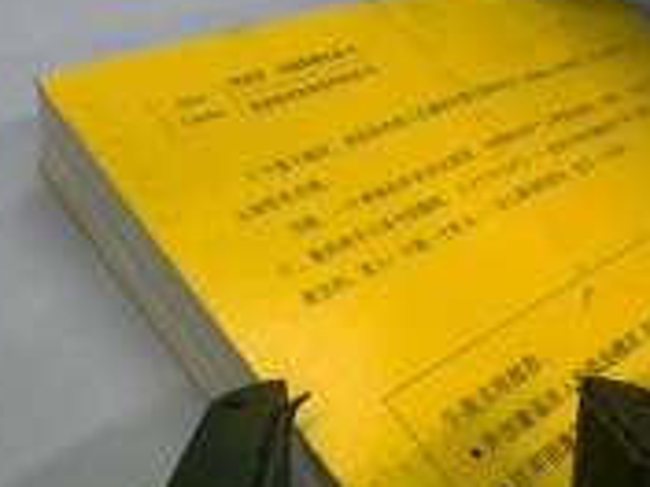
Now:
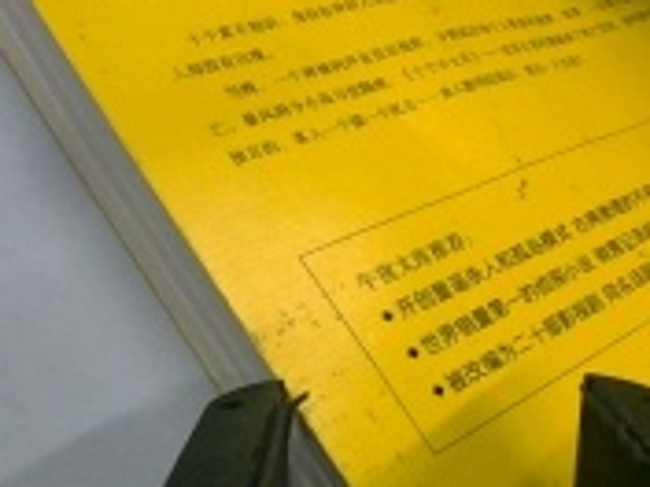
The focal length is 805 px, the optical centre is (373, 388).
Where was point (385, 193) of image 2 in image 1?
[456, 319]
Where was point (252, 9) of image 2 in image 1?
[305, 138]
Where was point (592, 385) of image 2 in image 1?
on the gripper
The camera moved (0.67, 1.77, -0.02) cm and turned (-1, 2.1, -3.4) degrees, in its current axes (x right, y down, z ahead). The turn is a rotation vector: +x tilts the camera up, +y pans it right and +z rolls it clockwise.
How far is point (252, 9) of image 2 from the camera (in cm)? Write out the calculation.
Match in image 1: (305, 138)
Lens distortion: small
With the camera's turn undone = (305, 138) rotated by (1, -2.1, 3.4) degrees = (290, 117)
Disparity in y = 117 - 9 = 108 px
Pixels from centre = 117 - 388 = -271 px
Depth = (focal length × move down - pixels from centre × move ahead) / disparity = (805 × 1.77 - (-271) × (-0.02)) / 108 = (1424.85 - 5.42) / 108 = 1419.43 / 108 = 13.1 cm
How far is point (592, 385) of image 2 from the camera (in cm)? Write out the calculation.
Match in image 1: it moves with the camera, so can't triangulate
Estimated depth ≈ 9.2 cm
